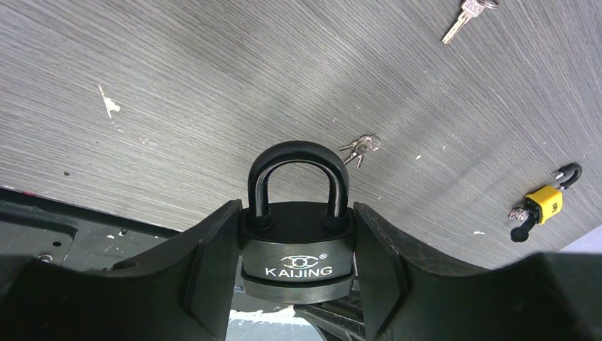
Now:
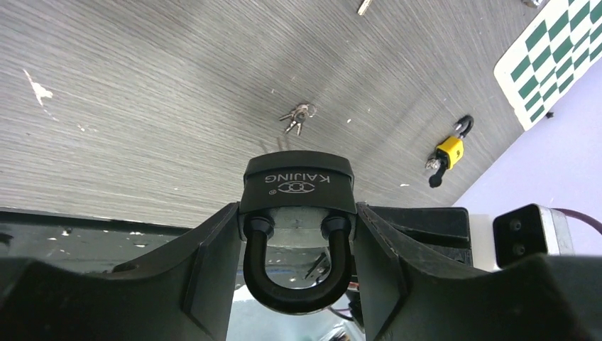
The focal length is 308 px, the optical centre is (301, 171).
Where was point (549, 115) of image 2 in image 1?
out of view
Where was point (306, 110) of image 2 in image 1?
[369, 142]
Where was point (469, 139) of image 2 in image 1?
[573, 191]
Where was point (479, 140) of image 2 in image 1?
[587, 193]
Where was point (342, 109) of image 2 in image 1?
[411, 144]
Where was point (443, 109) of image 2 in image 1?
[540, 153]
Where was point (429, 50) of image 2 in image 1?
[530, 86]
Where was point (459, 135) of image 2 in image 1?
[559, 185]
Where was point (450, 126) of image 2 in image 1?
[547, 174]
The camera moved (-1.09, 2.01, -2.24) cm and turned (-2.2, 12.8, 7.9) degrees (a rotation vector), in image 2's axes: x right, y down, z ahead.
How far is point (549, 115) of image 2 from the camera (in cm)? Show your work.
In image 1: out of view, so can't triangulate
Depth by eye ≈ 69.4 cm
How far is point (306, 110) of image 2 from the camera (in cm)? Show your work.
In image 1: (369, 142)
Lens distortion: small
Corrected for the turn = (369, 142) rotated by (2.2, -12.8, -7.9) degrees = (294, 127)
Shift in y = 127 - 110 = 17 px
Pixels from centre = 127 - 171 = -44 px
Depth = (focal length · move down - pixels from centre · move ahead) / shift = (308 · 2.01 - (-44) · (-2.24)) / 17 = (619.08 - 98.56) / 17 = 520.52 / 17 = 30.6 cm
